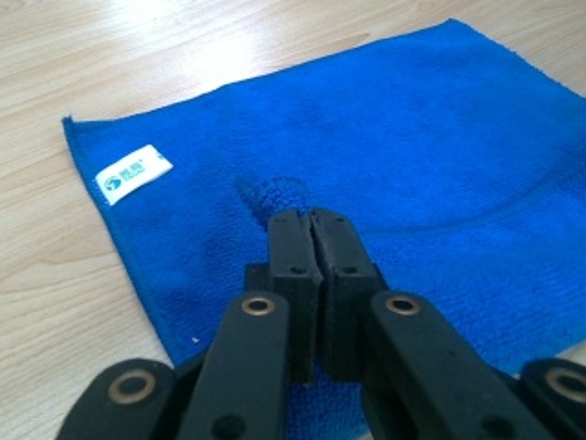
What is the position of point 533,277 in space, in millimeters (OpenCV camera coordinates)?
(100, 24, 172)

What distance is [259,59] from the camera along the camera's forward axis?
263mm

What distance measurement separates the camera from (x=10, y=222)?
16.9 cm

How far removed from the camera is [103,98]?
0.735ft

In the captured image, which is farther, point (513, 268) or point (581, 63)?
point (581, 63)

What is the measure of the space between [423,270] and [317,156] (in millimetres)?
81

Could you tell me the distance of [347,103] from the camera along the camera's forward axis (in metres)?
0.24

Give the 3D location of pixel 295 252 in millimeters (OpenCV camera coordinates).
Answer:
(0, 7, 89)

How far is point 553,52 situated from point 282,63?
0.21 meters

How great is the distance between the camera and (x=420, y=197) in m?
0.20

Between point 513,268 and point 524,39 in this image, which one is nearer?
point 513,268

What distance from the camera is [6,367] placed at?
0.444ft

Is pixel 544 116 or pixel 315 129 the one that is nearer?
pixel 315 129

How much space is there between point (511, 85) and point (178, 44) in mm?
224

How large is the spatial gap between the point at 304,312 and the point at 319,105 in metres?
0.18

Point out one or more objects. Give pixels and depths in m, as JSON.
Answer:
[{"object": "label", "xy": [134, 171], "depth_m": 0.194}, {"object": "blue cloth", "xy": [442, 138], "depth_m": 0.233}]

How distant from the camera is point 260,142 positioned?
214 mm

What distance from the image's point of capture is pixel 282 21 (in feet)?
0.97
